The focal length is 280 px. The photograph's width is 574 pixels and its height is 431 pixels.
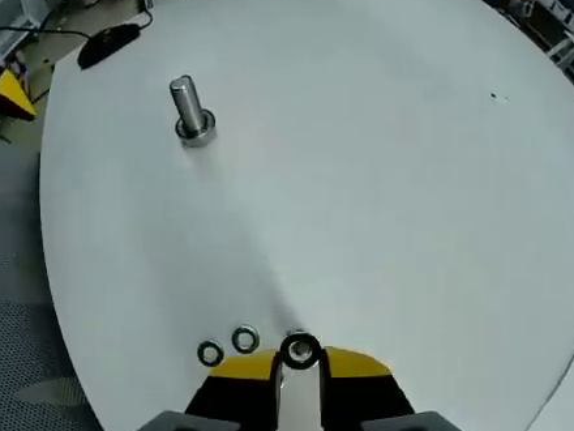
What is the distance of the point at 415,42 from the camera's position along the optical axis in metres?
0.33

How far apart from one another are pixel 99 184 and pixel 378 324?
0.28 m

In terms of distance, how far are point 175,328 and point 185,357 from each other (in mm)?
23

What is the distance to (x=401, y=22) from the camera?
360mm

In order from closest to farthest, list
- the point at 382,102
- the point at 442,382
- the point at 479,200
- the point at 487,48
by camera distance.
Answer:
the point at 442,382
the point at 479,200
the point at 382,102
the point at 487,48

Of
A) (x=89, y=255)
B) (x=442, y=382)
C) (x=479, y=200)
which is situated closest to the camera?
(x=442, y=382)

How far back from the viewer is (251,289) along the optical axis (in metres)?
0.19

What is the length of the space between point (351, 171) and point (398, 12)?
1.317 ft

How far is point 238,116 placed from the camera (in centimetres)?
25.5

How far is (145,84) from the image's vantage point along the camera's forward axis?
280mm

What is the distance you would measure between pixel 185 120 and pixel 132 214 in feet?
0.31

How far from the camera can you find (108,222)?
0.21 m

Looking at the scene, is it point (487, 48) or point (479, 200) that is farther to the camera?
point (487, 48)

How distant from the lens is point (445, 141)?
0.834 feet

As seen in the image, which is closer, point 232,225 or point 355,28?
point 232,225

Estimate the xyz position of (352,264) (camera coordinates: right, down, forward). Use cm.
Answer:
(5.0, 3.7, 20.2)

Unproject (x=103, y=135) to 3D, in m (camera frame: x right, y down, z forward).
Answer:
(-0.204, -0.092, 0.250)

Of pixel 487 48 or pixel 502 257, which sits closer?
pixel 502 257

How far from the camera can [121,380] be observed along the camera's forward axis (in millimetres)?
160

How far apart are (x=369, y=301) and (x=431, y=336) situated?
6.1 centimetres

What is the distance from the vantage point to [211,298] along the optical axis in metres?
0.19

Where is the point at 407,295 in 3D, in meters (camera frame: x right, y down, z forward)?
(0.094, 0.061, 0.193)

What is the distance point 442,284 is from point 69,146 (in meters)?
0.41
